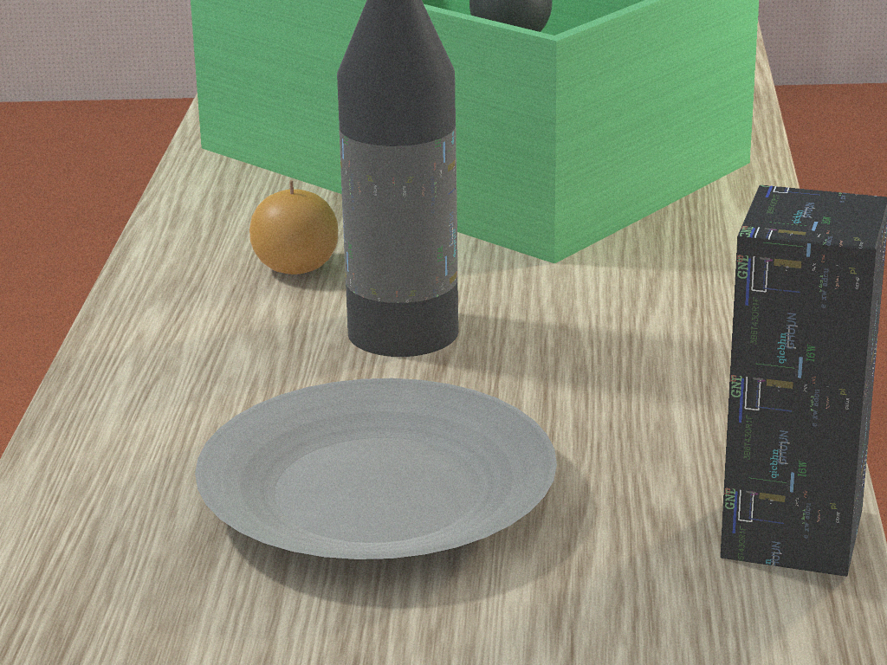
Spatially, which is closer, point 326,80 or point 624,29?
point 624,29

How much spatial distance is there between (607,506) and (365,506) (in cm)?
14.0

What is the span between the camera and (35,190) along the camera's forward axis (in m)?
3.92

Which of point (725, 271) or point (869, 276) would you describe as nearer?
point (869, 276)

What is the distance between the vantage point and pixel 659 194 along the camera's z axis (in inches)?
60.62

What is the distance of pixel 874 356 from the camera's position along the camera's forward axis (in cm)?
108.1

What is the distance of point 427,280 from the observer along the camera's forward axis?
1305 mm

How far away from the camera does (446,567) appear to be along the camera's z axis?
1.09 metres

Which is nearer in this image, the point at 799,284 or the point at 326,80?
the point at 799,284

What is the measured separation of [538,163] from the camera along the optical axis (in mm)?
1433

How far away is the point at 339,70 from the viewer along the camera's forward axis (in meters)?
1.27

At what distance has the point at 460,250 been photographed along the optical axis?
1.48 m

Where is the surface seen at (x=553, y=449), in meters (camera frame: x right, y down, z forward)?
(0.065, 0.069, 1.165)

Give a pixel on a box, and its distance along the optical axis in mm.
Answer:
[802,377], 1034 mm

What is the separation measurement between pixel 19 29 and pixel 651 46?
10.106ft

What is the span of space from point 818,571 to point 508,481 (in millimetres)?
187

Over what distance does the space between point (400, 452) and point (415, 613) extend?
16.6cm

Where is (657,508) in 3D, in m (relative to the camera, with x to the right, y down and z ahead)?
(0.123, 0.102, 1.146)
